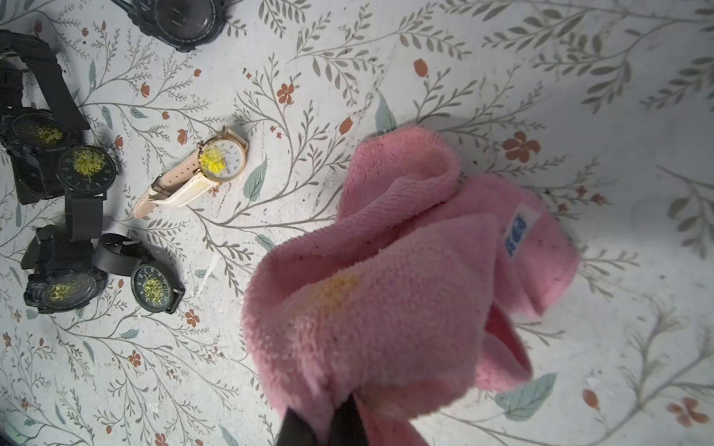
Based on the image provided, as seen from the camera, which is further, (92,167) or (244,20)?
(92,167)

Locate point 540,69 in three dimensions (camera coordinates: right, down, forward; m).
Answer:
(0.087, -0.069, 0.152)

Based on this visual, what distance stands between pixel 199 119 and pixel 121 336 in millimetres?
210

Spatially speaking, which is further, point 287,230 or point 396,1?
point 287,230

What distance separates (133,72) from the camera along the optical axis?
9.11 inches

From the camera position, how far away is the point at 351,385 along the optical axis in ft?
0.24

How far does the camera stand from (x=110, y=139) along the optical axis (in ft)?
0.81

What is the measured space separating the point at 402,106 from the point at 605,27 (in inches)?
3.62

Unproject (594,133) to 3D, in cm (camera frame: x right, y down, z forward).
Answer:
(10.8, -3.9, 14.9)

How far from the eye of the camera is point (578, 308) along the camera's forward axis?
158 mm

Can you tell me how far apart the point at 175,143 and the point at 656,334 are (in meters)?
0.31

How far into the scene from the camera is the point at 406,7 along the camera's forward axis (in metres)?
0.17

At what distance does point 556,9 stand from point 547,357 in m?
0.16

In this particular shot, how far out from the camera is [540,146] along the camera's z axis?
0.509 ft

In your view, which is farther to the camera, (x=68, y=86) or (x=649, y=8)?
(x=68, y=86)

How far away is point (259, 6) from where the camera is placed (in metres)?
0.19

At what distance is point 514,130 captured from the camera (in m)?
0.16

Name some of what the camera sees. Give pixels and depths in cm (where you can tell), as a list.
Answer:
- pink-strapped gold watch [216, 163]: 19.0 cm
- pink cloth [397, 282]
